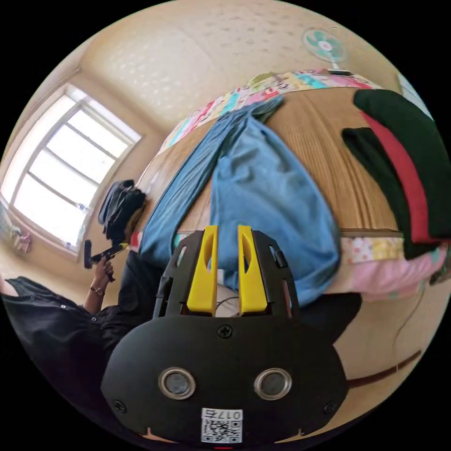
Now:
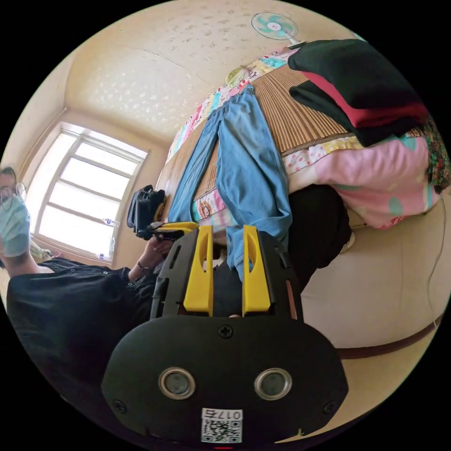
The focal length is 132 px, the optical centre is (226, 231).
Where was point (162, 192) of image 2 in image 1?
[143, 196]
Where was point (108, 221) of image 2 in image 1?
[81, 206]
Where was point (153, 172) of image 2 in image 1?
[140, 160]
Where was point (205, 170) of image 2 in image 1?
[201, 190]
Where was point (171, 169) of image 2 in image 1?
[161, 166]
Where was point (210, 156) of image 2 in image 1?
[211, 172]
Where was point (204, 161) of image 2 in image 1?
[201, 175]
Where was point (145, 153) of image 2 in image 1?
[138, 137]
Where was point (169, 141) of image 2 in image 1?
[168, 130]
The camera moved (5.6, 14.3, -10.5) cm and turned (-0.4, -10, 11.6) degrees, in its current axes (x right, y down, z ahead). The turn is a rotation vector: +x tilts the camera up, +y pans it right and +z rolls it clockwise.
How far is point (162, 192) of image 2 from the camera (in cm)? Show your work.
In image 1: (143, 196)
Lens distortion: too large to triangulate
Depth ≈ 83.9 cm
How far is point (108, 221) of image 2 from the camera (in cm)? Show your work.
In image 1: (81, 206)
Lens distortion: too large to triangulate
Depth ≈ 135.1 cm
